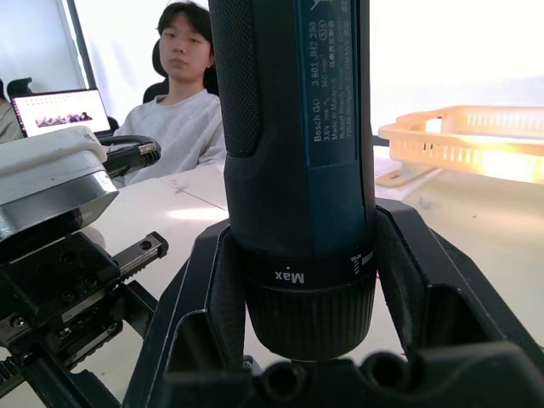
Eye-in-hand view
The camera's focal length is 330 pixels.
Query: what depth is the point at (189, 74) at
Result: From the viewpoint of this photo, the point at (189, 74) is 93.9 centimetres away.
Query: what depth is the point at (99, 344) at
Result: From the viewpoint of this photo, the point at (99, 344) is 14.6 centimetres away.
Query: what depth is the point at (117, 150) at
Result: From the viewpoint of this photo, the point at (117, 150) is 12.7 centimetres away.
